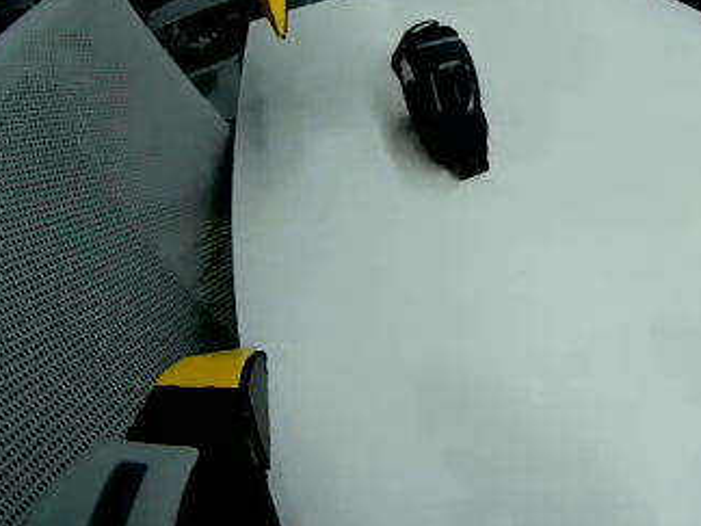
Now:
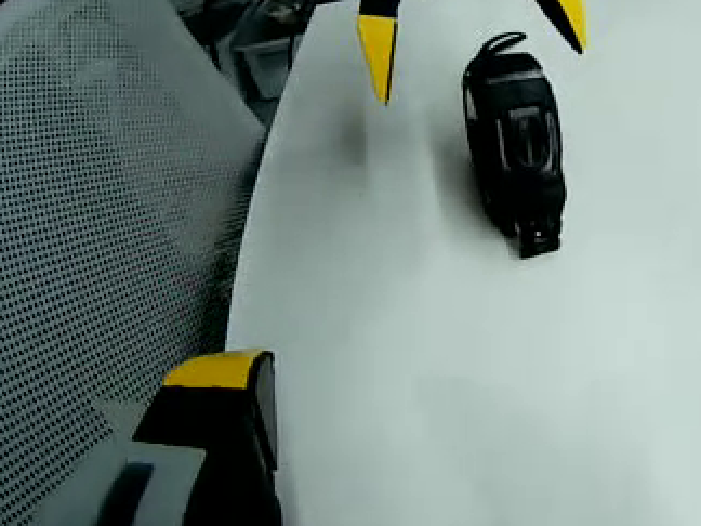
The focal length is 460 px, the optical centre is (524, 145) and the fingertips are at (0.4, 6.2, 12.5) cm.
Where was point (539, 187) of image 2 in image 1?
[466, 121]
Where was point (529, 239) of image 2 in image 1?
[465, 162]
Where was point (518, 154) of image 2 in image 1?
[448, 95]
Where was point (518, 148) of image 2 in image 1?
[447, 91]
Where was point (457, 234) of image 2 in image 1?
[405, 175]
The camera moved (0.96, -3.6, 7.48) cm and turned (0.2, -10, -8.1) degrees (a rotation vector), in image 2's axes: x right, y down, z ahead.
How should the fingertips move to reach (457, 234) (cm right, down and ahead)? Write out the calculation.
Match in image 1: (405, 175)
Lens distortion: small
Corrected for the turn = (405, 175) rotated by (-0.2, 10, 8.1) degrees = (484, 165)
Parallax in y = 165 − 234 = -69 px
Pixels from centre = 165 − 145 = 20 px
Depth = (focal length × move down − pixels from centre × move ahead) ÷ parallax = (460 × (-3.6) − 20 × 7.48) ÷ (-69) = (-1656 − 149.6) ÷ (-69) = -1805.6 ÷ (-69) = 26.2 cm
Right of the camera ≈ -3.9 cm
Down from the camera ≈ 5.2 cm
From the fingertips = (right, down, depth) − fingertips = (-3.9, 5.2, 26.2) − (0.4, 6.2, 12.5) = (-4.3, -1.0, 13.7) cm
Between the fingers? no
